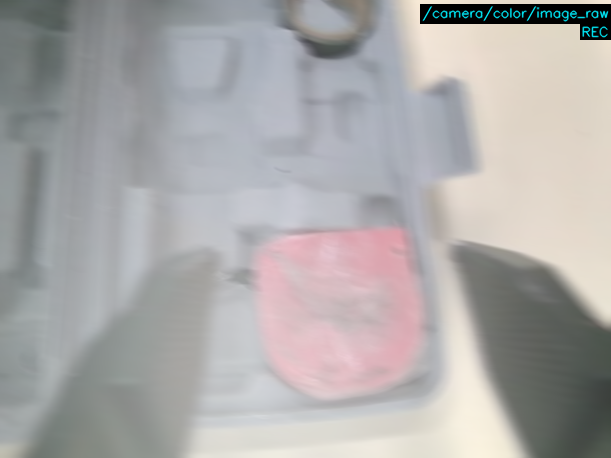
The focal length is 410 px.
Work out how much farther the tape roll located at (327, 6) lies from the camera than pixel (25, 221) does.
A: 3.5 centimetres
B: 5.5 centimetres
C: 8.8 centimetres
A
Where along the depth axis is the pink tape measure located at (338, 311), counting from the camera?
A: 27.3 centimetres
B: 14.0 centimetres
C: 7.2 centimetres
B
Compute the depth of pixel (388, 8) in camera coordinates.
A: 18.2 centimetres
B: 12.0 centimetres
A
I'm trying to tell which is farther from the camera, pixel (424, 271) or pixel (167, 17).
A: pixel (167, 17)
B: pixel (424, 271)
A
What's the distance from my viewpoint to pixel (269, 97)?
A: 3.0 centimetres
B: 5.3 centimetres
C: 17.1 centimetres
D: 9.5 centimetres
C
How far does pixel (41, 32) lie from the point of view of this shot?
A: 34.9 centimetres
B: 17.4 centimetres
B
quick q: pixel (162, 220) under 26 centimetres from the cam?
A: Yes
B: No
A
